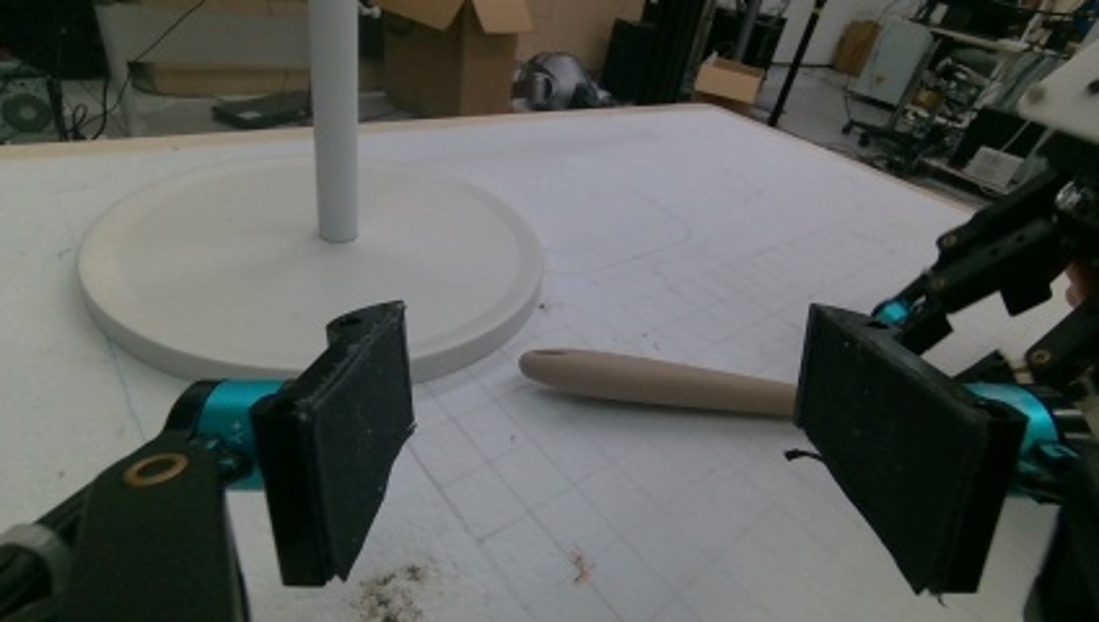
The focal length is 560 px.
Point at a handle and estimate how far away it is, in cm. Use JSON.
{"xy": [592, 374], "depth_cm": 22.5}
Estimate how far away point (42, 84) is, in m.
1.252
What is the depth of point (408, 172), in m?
0.364
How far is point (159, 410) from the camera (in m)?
0.194
